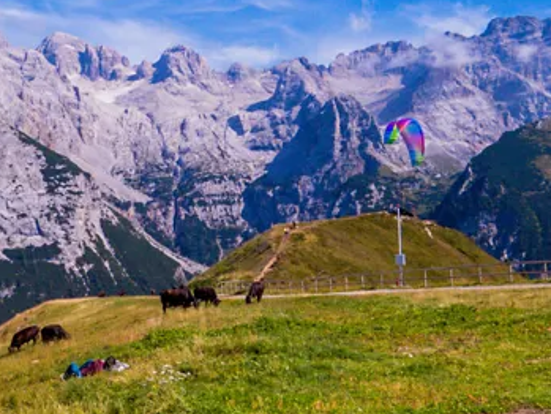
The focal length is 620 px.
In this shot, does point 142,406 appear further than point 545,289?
No

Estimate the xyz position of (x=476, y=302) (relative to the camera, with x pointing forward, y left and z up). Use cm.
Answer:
(3960, -1214, -603)

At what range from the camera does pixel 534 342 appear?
90.6 ft

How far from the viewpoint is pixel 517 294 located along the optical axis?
44.5 m

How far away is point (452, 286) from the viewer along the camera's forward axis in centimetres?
6475

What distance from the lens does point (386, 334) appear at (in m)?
31.9

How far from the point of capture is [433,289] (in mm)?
55345

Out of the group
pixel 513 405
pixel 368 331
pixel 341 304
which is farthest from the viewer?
pixel 341 304

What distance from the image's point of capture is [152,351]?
88.7 ft

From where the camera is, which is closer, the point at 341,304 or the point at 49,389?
the point at 49,389

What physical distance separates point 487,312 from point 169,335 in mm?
17710

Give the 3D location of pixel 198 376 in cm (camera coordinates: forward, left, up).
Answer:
(2268, 291, -637)

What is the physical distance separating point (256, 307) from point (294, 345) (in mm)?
17195

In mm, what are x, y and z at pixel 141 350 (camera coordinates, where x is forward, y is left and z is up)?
(27662, 6163, -6598)

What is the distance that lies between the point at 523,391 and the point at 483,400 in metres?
1.59

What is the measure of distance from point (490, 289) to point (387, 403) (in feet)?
115

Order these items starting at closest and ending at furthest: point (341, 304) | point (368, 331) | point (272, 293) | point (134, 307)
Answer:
point (368, 331) < point (341, 304) < point (134, 307) < point (272, 293)

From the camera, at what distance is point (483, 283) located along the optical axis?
224 ft

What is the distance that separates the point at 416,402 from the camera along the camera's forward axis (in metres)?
19.0

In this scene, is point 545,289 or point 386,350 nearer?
point 386,350

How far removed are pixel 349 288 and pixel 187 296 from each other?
3011cm

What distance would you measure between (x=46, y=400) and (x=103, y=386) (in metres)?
1.91

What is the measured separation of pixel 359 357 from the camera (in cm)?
2630
